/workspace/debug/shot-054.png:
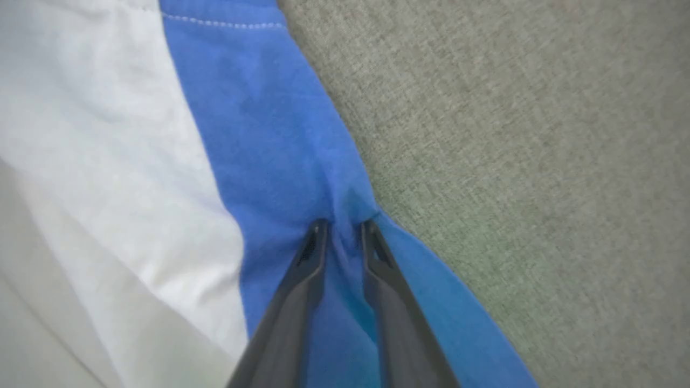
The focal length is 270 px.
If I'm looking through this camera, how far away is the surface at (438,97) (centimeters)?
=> 8.6
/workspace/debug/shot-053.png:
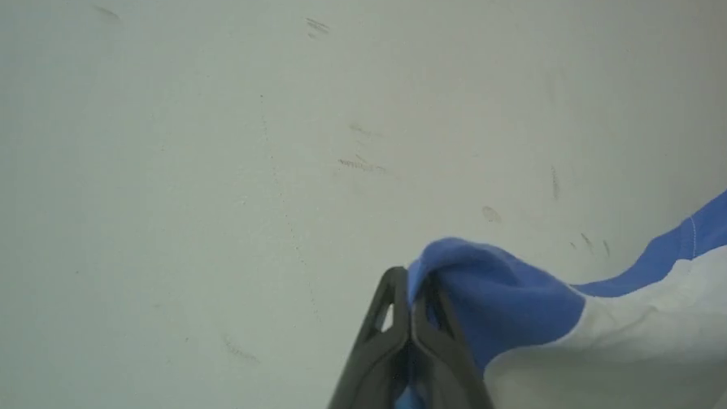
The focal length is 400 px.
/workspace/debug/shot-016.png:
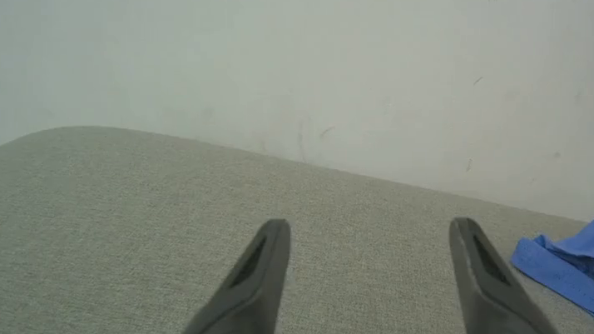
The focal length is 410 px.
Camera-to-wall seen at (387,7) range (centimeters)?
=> 52.3
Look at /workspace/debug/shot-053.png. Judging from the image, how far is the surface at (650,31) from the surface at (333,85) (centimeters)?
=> 26.0
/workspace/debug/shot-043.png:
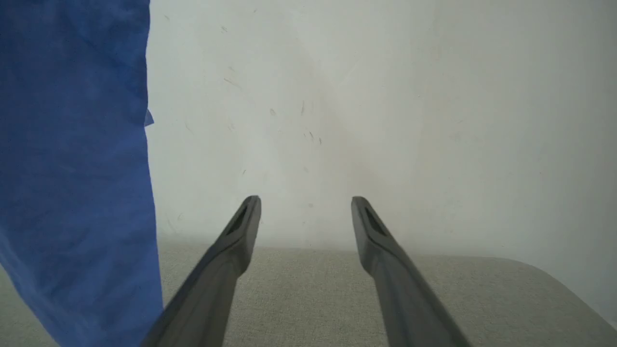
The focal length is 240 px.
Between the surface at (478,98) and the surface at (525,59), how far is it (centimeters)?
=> 8.8
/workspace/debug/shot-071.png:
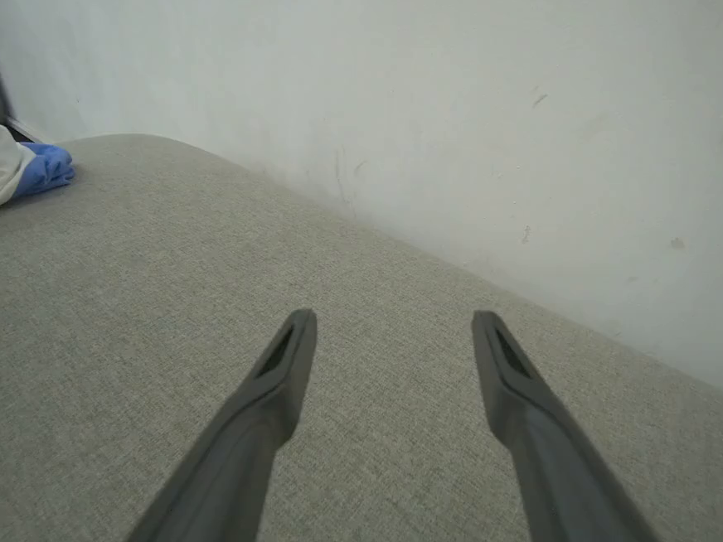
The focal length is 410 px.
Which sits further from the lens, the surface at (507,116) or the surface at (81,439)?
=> surface at (507,116)
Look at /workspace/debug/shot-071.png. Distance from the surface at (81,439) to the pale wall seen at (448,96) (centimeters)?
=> 37.8
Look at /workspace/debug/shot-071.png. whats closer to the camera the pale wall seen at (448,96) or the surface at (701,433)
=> surface at (701,433)
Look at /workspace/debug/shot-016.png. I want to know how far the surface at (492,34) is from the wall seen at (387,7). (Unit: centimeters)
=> 14.3
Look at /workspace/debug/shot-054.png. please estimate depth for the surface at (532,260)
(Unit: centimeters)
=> 9.8
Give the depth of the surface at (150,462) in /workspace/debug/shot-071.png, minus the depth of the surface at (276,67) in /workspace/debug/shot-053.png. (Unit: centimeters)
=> -8.6
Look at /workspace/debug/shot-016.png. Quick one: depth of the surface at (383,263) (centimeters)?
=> 31.7
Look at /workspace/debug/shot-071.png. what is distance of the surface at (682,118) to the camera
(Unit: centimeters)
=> 27.4
